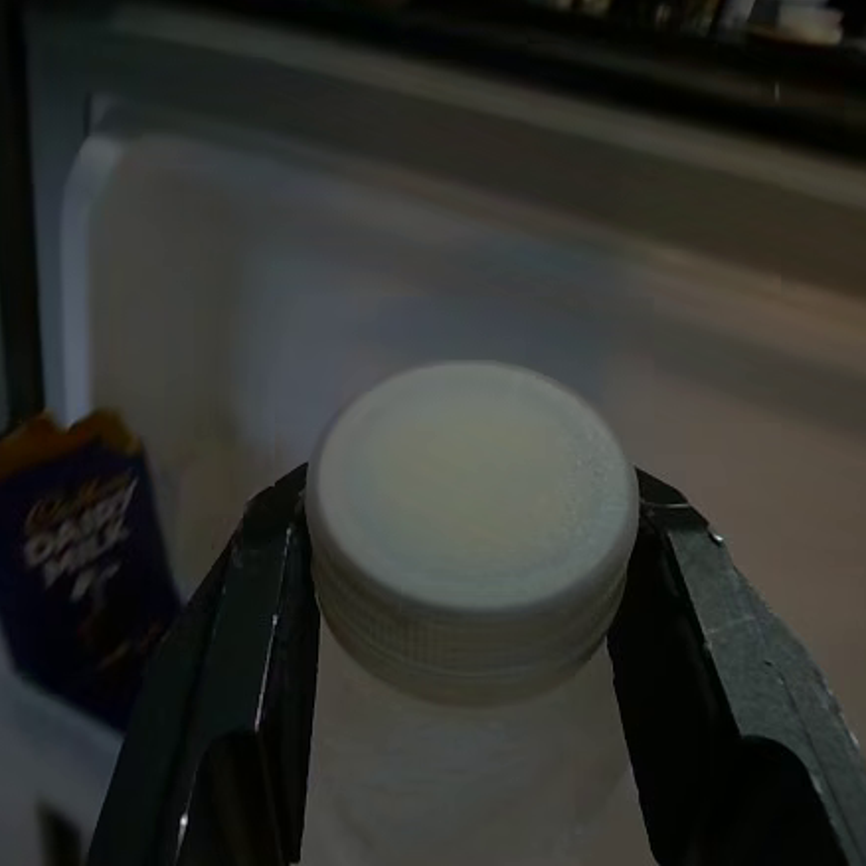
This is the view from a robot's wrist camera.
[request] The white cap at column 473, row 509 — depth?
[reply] 3.2 inches
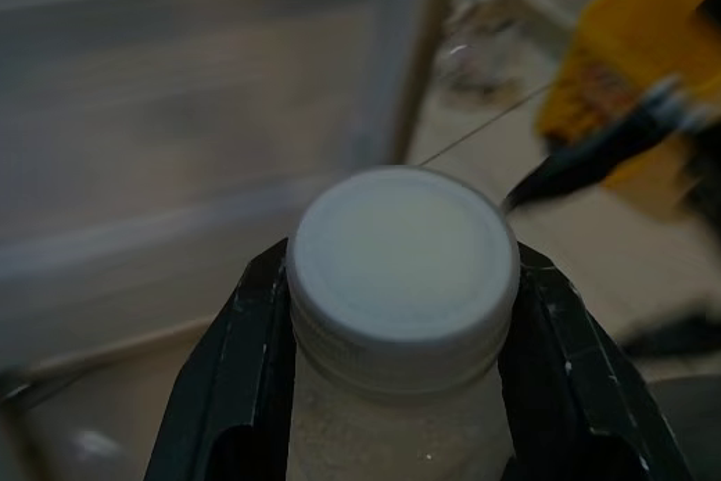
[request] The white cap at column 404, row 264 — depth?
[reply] 3.3 inches
